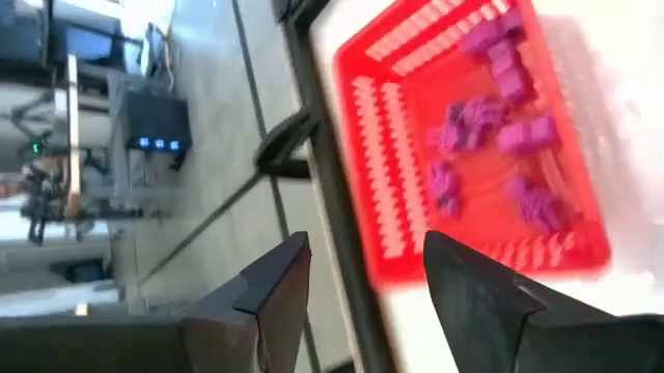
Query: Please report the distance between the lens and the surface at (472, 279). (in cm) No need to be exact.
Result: 7 centimeters.
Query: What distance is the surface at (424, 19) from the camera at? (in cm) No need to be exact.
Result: The camera is 19 centimeters from the surface at (424, 19).
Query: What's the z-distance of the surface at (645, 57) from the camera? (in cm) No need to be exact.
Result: Looks like 14 centimeters.
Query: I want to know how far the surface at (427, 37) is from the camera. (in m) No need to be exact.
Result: Close to 0.21 meters.
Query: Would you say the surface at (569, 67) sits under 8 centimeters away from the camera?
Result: No.
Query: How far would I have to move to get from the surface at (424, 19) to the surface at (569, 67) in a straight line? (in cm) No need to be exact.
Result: That's roughly 8 centimeters.
